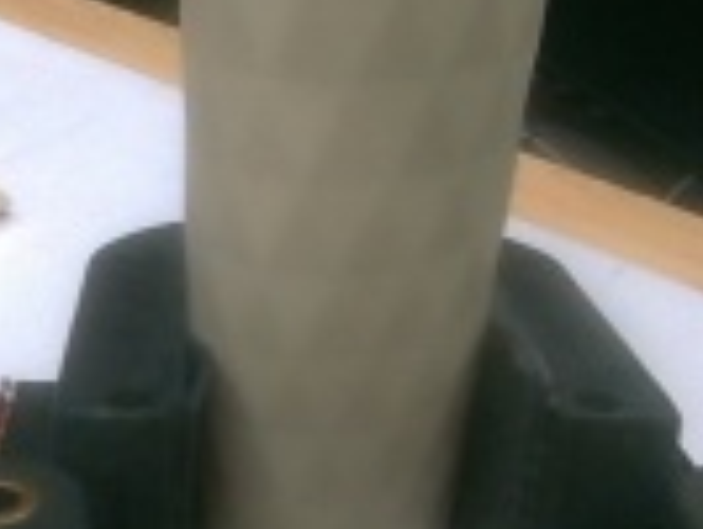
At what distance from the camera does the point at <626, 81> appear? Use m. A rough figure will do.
Somewhere near 1.93 metres.
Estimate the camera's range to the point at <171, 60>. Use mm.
627 millimetres or so.
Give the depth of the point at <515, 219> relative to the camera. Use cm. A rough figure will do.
The depth is 51 centimetres.
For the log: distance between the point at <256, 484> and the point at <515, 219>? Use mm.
That's roughly 427 millimetres.
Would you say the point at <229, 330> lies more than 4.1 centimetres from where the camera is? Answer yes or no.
yes
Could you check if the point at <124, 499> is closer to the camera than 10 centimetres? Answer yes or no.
yes
